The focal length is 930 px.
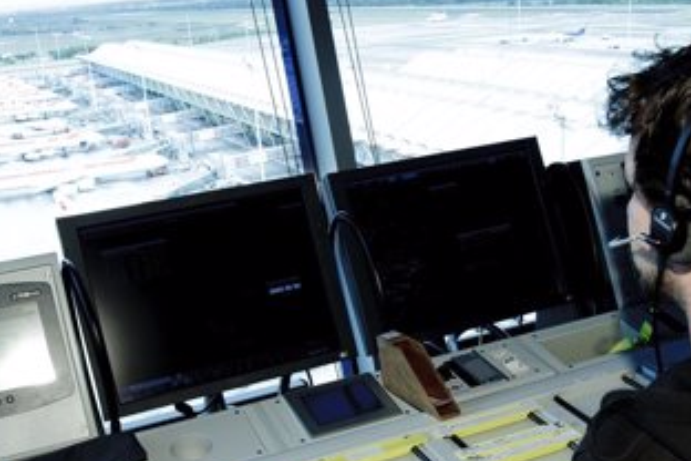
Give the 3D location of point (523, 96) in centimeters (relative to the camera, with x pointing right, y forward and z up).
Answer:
(67, 348, 49)

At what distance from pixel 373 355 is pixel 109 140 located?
1244mm

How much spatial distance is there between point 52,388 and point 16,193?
3.74 feet

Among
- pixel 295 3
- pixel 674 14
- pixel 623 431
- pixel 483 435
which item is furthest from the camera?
pixel 674 14

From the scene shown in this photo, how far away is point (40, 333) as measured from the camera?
6.32 feet

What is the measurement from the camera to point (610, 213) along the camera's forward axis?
207 cm

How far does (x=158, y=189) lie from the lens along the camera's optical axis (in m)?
3.04

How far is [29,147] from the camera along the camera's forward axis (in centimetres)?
292

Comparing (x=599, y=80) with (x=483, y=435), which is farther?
(x=599, y=80)

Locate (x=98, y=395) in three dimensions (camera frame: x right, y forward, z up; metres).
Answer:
(-0.53, 1.99, -0.36)

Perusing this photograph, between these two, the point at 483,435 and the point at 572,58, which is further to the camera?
the point at 572,58

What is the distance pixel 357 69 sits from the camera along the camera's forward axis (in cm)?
318

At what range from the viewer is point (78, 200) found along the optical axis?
116 inches

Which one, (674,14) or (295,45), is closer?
(295,45)

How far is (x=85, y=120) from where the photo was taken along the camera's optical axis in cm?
299

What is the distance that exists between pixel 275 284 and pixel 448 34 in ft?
5.26

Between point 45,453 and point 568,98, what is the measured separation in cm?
239

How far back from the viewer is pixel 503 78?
3.46 meters

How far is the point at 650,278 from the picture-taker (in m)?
1.09

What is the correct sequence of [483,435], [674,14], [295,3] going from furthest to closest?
[674,14] > [295,3] > [483,435]

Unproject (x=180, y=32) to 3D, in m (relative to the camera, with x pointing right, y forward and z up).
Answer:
(-0.52, 3.09, 0.63)

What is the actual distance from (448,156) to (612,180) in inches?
15.6

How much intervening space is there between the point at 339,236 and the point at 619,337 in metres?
0.75
